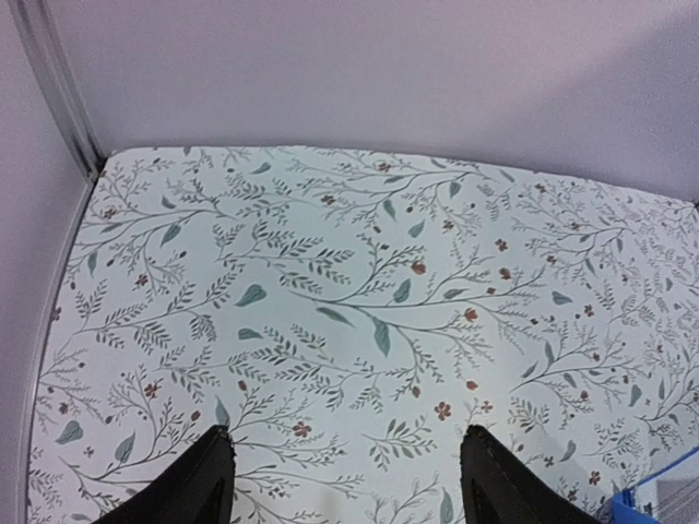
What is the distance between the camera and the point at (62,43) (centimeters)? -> 28.4 cm
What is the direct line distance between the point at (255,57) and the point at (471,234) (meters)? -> 0.317 m
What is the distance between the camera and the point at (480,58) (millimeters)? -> 363 mm
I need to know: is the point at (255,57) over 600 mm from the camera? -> no
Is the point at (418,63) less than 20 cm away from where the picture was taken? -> no
